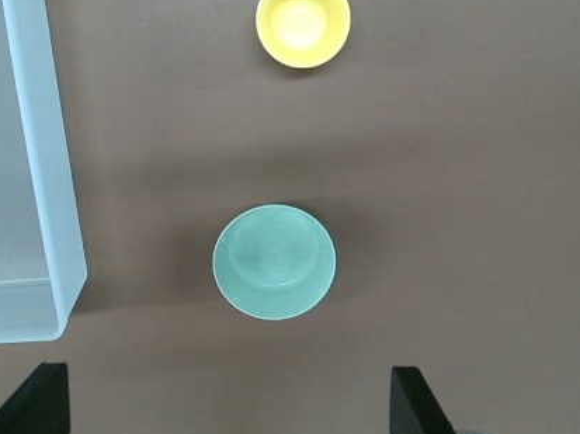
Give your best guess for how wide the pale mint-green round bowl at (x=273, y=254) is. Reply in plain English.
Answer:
In reality, the pale mint-green round bowl at (x=273, y=254) is 12.2 cm wide.
